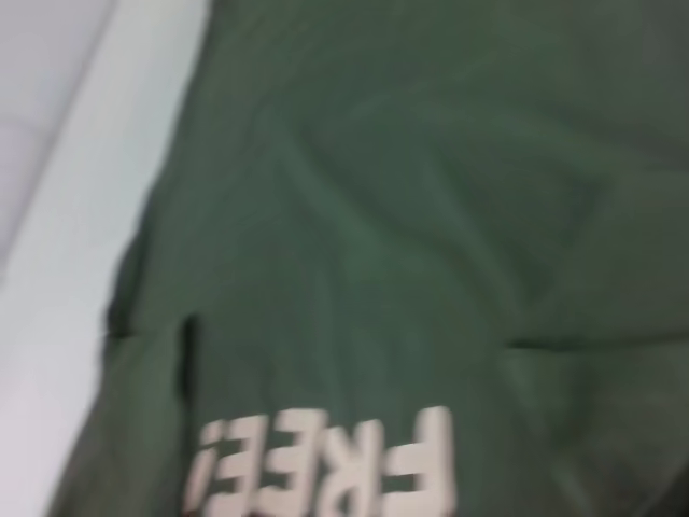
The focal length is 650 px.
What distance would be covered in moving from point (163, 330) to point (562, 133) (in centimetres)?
30.0

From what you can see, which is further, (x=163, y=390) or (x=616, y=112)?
(x=163, y=390)

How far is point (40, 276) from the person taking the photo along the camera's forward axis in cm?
71.6

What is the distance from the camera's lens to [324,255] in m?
0.380

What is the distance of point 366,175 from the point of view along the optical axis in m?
0.389

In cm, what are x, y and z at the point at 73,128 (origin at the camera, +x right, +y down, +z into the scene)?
(-37.3, -17.8, 88.8)

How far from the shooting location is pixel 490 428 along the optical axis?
25.7cm

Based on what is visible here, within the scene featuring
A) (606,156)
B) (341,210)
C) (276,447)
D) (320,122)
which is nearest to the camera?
(606,156)

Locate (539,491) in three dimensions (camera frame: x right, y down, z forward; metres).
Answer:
(0.067, 0.081, 0.232)

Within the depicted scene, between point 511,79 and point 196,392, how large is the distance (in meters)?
0.260

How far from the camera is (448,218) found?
12.72 inches

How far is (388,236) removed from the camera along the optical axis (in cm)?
34.8

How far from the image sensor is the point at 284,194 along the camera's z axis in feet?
1.453

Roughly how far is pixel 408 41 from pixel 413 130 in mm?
82

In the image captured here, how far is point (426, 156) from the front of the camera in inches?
14.07

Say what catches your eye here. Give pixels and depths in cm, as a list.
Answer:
- shirt (409,215): 34.4 cm

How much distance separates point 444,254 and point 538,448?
106mm

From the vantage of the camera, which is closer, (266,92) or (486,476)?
(486,476)
